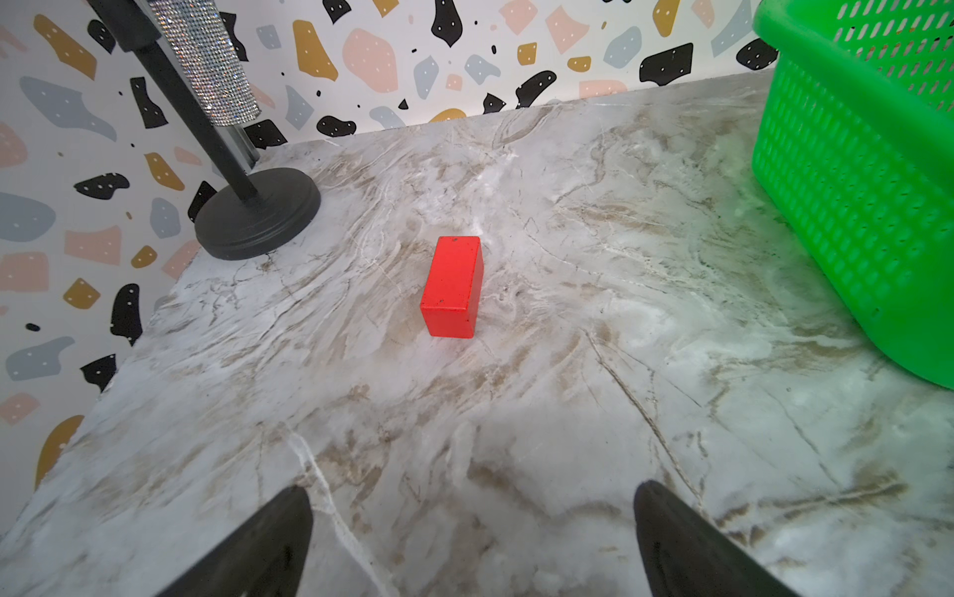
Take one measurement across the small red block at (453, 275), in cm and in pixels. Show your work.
True size ~ 6.2 cm
Edges: (444, 336), (460, 236)
Apparent size = sqrt((460 - 444)**2 + (336 - 236)**2) = 101 px
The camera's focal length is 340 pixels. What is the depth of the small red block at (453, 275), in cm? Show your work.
Distance = focal length * true size / apparent size = 340 * 6.2 / 101 = 20.9 cm
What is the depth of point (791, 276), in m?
0.20
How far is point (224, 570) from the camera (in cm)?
6.4
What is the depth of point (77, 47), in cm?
28.0
